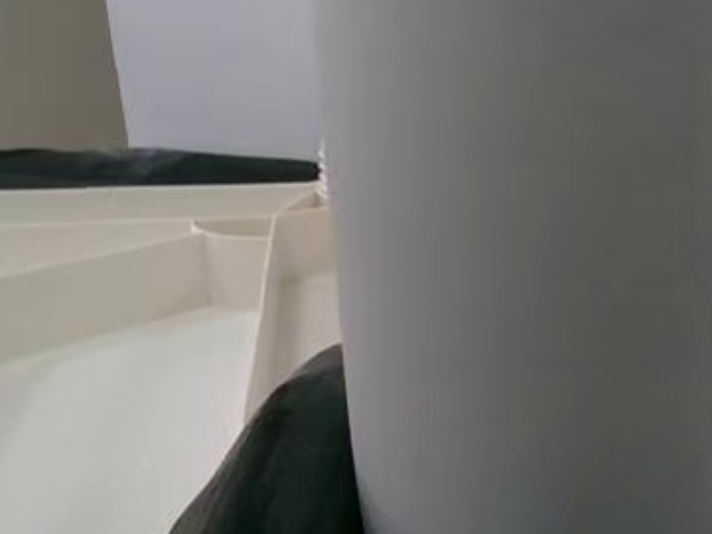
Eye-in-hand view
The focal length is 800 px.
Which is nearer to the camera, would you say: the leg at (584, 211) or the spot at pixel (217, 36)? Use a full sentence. Depth-wise, of the leg at (584, 211) and the spot at pixel (217, 36), the nearer is the leg at (584, 211).
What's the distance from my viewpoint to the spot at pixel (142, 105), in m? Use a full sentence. The range from the camera to the spot at pixel (142, 105) is 0.588 m.
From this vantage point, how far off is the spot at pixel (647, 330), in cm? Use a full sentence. The distance from the camera to the spot at pixel (647, 330) is 5.1 cm.
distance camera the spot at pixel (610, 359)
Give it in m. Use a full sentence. The camera is separated from the spot at pixel (610, 359) by 0.052 m.
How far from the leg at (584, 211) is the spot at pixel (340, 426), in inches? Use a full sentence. In the real scene, the spot at pixel (340, 426) and the leg at (584, 211) are separated by 1.2 in, point to point.
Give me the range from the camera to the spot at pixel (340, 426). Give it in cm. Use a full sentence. In this image, the depth of the spot at pixel (340, 426) is roughly 7.0 cm.
